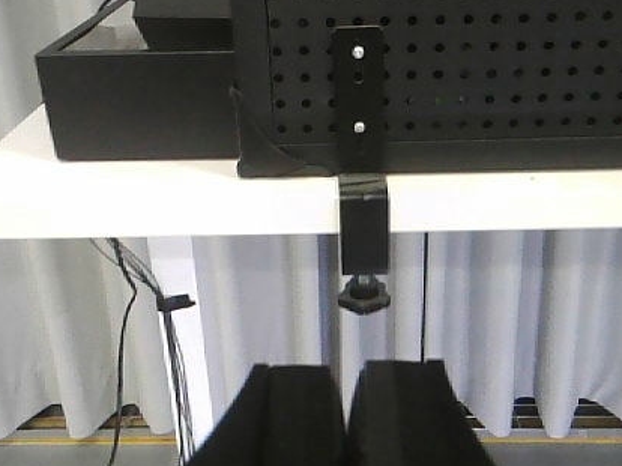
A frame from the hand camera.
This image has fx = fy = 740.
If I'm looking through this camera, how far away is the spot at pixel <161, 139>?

50.4 cm

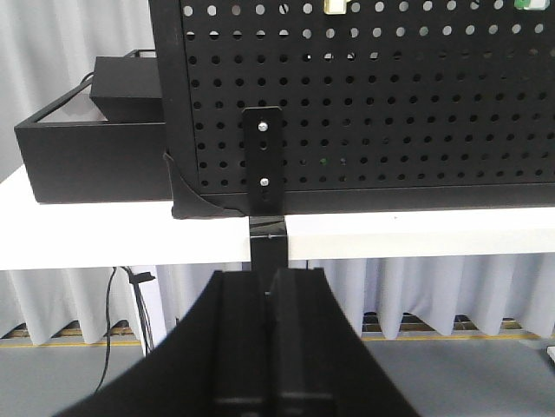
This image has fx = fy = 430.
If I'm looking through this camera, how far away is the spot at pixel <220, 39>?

29.6 cm

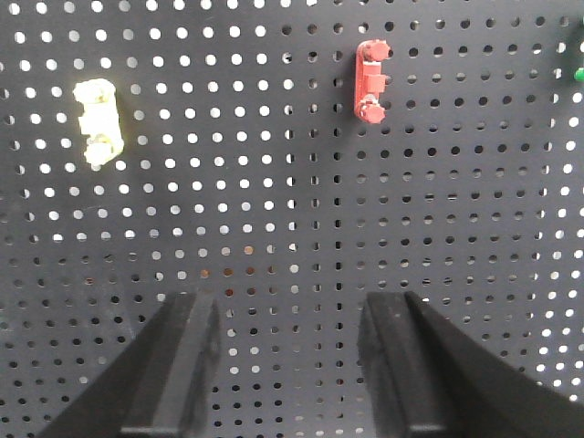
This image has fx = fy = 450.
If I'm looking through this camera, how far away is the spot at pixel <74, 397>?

35.0 cm

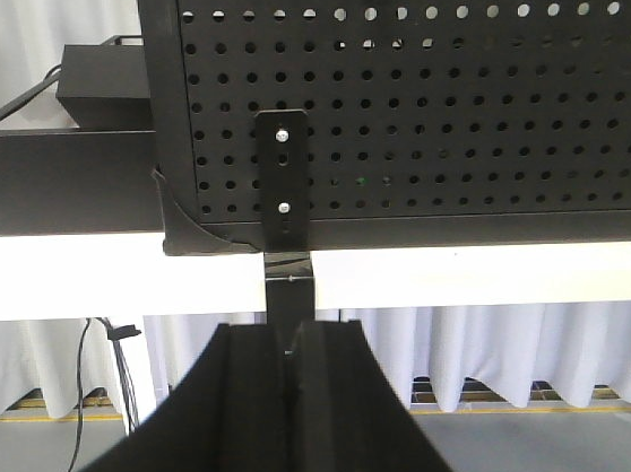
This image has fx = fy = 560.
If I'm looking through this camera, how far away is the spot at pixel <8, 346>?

128.4 cm

